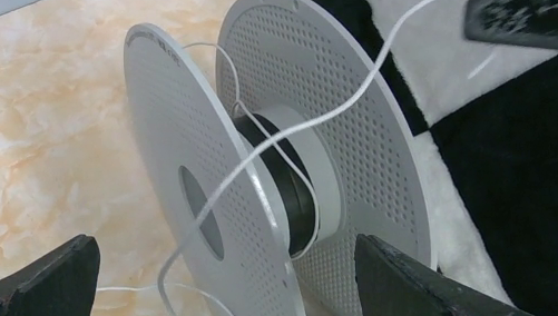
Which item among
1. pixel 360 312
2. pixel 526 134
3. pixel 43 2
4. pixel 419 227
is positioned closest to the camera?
pixel 419 227

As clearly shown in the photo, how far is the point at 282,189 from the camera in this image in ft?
0.748

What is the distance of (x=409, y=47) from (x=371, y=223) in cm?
16.0

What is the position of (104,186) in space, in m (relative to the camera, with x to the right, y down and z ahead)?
(-0.129, 0.021, 0.343)

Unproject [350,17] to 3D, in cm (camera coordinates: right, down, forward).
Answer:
(5.2, -10.4, 37.1)

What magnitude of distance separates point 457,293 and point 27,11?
399 millimetres

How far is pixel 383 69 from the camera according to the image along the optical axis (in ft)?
1.183

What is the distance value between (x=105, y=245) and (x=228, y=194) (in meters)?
0.185

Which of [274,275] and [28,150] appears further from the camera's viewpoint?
[28,150]

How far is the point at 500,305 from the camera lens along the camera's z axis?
0.315ft

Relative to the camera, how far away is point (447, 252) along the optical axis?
1.112ft

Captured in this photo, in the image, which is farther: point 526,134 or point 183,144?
point 526,134

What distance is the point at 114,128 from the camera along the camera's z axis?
0.362 meters

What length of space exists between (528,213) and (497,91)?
0.238ft

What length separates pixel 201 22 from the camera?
16.53 inches

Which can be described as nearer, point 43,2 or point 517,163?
point 517,163

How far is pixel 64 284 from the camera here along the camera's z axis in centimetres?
11.1

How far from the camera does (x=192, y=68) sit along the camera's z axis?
0.574ft

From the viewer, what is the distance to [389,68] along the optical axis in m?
0.357

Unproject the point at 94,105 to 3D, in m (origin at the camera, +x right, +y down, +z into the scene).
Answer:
(-0.144, -0.041, 0.364)

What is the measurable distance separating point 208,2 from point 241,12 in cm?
18.1

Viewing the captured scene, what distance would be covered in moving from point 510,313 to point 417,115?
10.39 inches

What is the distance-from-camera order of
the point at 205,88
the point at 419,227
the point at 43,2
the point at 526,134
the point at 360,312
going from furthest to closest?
the point at 43,2 > the point at 526,134 > the point at 360,312 > the point at 419,227 > the point at 205,88
